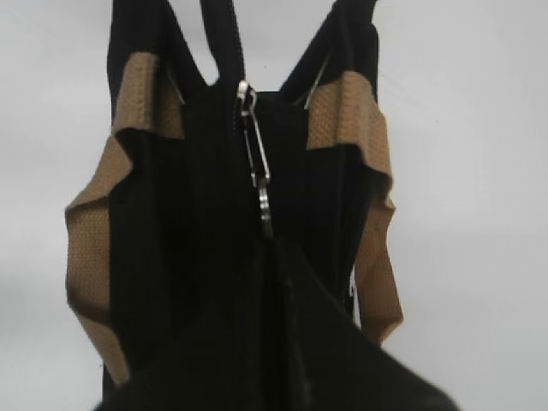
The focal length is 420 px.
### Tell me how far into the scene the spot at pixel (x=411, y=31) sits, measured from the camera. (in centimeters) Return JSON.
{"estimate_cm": 37.9}

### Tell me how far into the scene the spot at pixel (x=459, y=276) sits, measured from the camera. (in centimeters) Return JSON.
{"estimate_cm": 33.4}

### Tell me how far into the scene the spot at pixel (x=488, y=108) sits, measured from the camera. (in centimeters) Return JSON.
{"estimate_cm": 37.6}

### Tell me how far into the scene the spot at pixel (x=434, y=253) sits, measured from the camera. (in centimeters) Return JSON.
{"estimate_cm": 33.4}

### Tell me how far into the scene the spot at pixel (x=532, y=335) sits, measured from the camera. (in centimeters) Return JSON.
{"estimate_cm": 33.4}

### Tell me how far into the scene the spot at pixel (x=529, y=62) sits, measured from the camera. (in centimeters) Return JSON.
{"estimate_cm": 39.7}

